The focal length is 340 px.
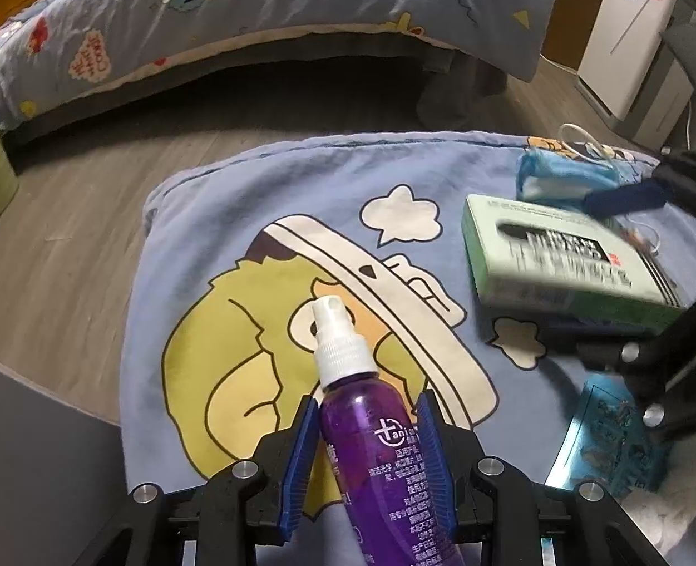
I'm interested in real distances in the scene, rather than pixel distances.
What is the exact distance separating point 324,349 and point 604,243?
0.519 feet

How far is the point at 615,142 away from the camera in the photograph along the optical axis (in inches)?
28.54

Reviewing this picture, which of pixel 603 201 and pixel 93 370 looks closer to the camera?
pixel 603 201

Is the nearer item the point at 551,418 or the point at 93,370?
the point at 551,418

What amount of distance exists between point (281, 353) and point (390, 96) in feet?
2.50

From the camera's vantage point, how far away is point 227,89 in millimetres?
773

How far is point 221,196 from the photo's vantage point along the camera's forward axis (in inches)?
7.49

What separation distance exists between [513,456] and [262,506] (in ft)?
0.36

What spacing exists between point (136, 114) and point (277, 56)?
0.49 m

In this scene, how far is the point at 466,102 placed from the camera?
24.82 inches

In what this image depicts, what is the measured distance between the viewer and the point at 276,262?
172 millimetres

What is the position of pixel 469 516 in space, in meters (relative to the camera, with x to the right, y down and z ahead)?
(0.024, 0.047, 0.055)

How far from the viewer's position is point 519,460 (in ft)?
0.39

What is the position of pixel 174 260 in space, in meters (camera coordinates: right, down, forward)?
(-0.094, -0.014, 0.168)

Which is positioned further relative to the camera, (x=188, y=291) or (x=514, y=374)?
(x=188, y=291)

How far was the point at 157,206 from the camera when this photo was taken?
21.2cm

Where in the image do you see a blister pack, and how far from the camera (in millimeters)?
[609,447], 109 millimeters

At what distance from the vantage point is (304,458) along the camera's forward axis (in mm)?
84

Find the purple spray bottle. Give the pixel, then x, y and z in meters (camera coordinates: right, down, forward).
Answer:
(392,497), at (0.013, 0.063, 0.087)

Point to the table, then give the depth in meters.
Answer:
[214,219], 0.182 meters
